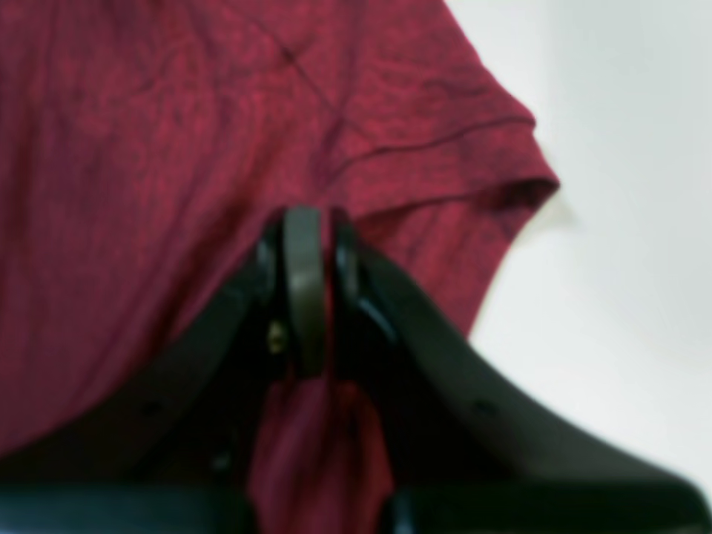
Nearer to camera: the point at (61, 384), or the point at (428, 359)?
The point at (428, 359)
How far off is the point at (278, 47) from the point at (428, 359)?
About 11.5 cm
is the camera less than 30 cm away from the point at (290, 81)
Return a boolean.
True
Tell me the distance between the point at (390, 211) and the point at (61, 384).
About 11.5 cm
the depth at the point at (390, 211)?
About 12.3 cm
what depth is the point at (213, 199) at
About 12.5 cm
